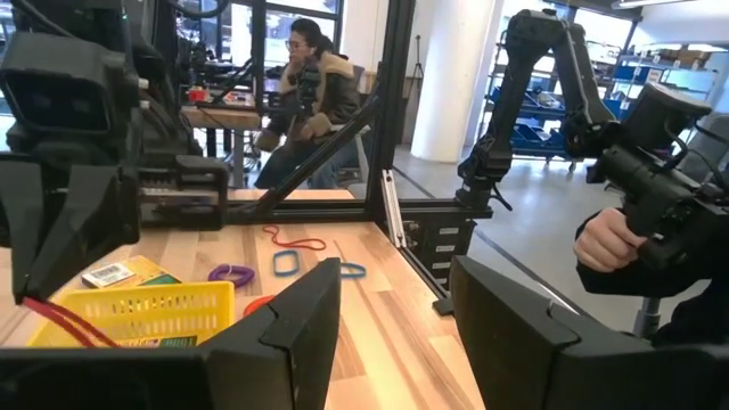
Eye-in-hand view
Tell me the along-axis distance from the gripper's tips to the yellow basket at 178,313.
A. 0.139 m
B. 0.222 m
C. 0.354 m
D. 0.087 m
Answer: B
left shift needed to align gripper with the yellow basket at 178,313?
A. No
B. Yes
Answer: B
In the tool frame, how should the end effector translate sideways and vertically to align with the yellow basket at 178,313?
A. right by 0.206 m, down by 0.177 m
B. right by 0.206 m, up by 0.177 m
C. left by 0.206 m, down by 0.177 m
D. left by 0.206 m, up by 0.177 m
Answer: C
